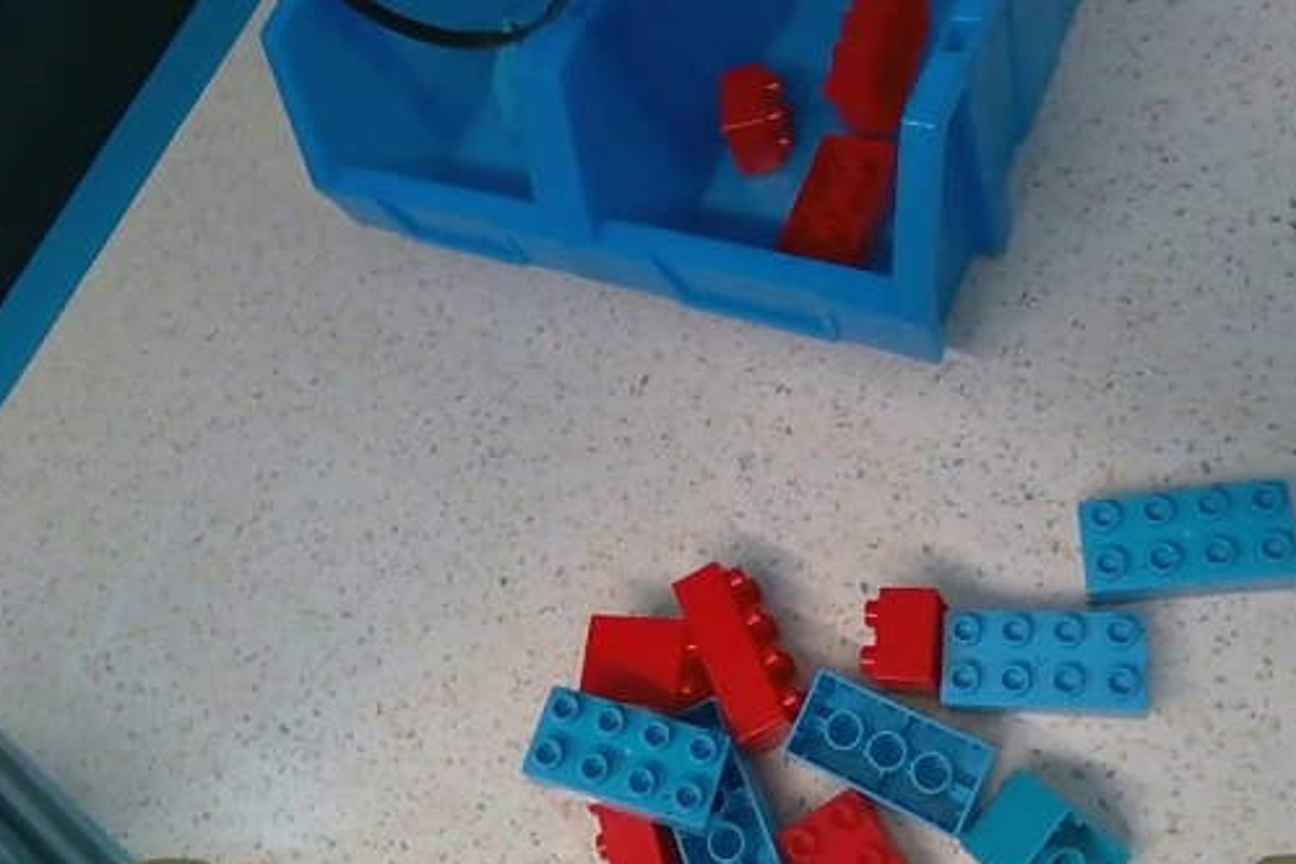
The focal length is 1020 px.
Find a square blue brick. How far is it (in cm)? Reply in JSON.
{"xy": [1206, 540], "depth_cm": 31.8}
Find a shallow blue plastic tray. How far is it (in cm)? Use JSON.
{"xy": [573, 157], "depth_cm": 37.6}
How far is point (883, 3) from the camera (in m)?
0.408
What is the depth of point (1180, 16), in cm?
40.3
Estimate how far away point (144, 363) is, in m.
0.565
